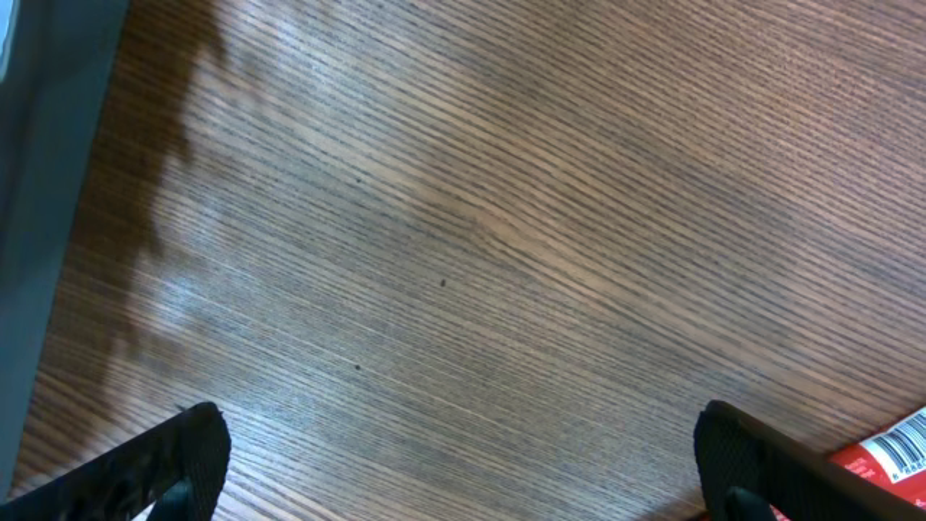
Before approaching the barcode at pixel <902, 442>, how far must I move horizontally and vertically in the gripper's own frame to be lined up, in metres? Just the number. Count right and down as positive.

(0.15, 0.05)

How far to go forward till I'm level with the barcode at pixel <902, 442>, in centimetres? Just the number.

4

